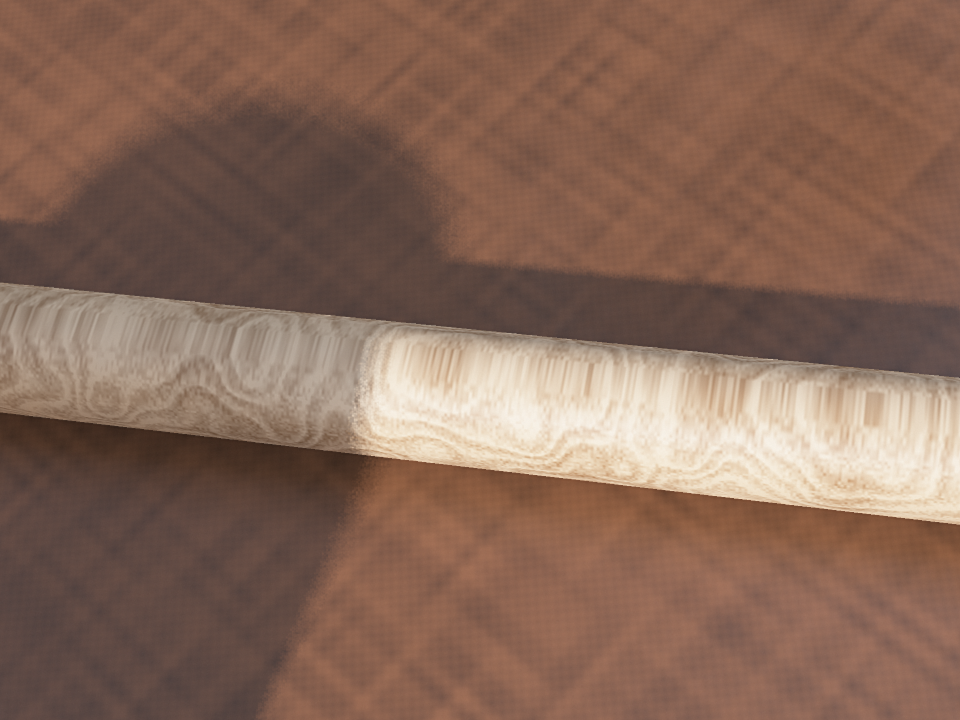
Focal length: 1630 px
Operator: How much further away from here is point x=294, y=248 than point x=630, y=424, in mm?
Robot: 56
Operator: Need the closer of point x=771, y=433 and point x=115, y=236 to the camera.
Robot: point x=771, y=433
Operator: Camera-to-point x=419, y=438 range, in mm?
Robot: 289
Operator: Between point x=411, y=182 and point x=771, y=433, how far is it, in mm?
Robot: 103
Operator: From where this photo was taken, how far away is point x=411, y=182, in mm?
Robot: 339
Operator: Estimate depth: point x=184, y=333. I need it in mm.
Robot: 297
